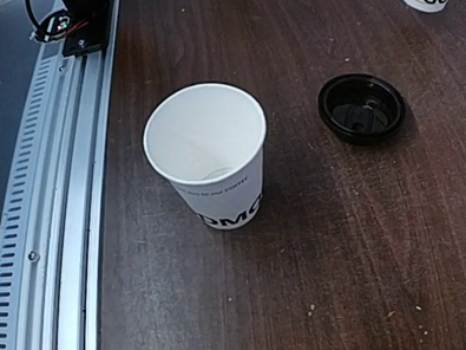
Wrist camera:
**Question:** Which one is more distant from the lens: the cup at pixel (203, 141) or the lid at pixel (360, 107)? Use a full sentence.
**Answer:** For the cup at pixel (203, 141) versus the lid at pixel (360, 107), the deeper object is the lid.

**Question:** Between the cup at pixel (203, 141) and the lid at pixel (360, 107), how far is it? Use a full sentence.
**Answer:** The direct distance between the lid at pixel (360, 107) and the cup at pixel (203, 141) works out to 20.0 centimetres.

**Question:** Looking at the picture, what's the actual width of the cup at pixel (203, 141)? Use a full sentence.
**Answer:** To fit around the cup at pixel (203, 141), the fingers should spread 10.8 centimetres.

